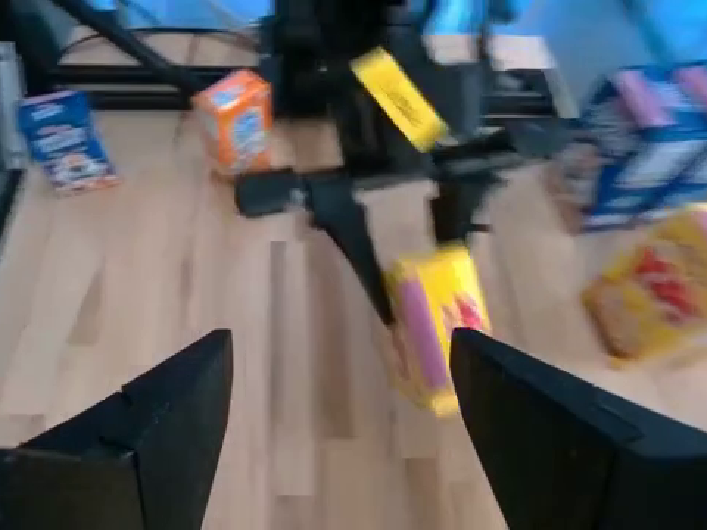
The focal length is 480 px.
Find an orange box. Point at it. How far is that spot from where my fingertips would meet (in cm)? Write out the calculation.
Where the fingertips would meet: pixel (347, 346), depth ≈ 10.9 cm
Orange box: pixel (231, 105), depth ≈ 52.2 cm
Forward = object depth − fingertip depth = 52.2 − 10.9 = 41.3 cm
Right of the fingertips ≈ -8.7 cm
Down from the fingertips ≈ -19.3 cm
Total distance = √(forward² + right² + down²) = √(41.3² + (-8.7)² + (-19.3)²) = 46.4 cm
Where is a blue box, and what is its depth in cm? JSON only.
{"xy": [644, 131], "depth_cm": 32.3}
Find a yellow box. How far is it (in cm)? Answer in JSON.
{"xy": [673, 301], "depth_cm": 30.4}
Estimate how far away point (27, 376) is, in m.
0.491
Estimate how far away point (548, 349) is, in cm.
36.8
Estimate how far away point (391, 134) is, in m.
0.244
